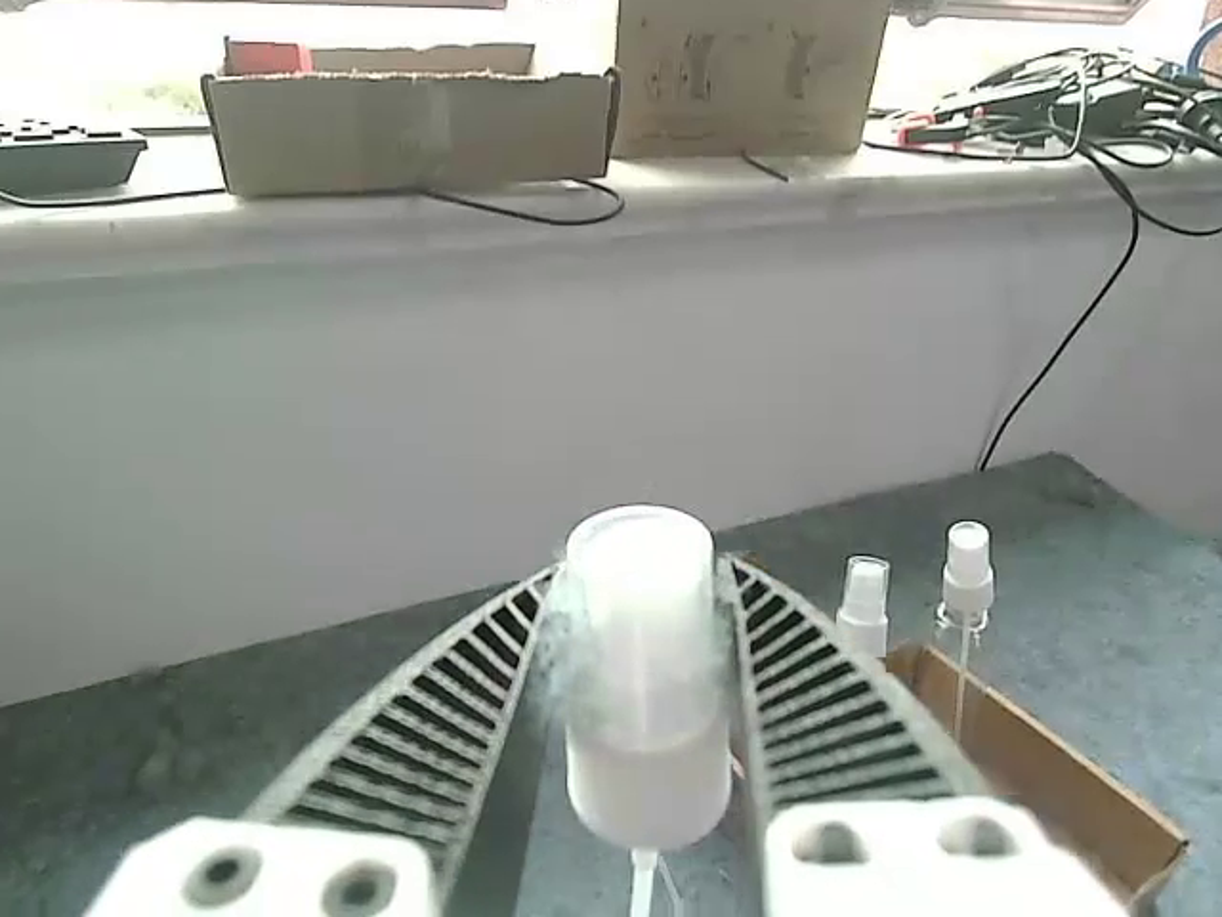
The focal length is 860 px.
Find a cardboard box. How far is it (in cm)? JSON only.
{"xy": [384, 119], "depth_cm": 38.1}
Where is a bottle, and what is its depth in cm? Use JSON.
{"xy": [965, 581], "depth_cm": 41.0}
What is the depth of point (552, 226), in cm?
46.0
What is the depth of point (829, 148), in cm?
56.5
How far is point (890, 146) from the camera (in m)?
0.612
